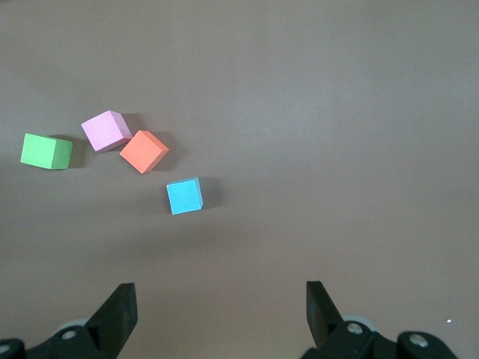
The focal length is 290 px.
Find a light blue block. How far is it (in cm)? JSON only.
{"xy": [185, 197], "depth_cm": 57.4}
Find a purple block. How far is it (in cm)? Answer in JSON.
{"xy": [107, 131], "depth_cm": 55.8}
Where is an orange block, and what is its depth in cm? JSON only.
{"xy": [144, 151], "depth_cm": 56.4}
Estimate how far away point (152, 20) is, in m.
0.594
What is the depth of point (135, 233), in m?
0.640
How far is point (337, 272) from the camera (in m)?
0.653
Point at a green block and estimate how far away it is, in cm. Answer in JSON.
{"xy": [47, 152], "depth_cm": 56.1}
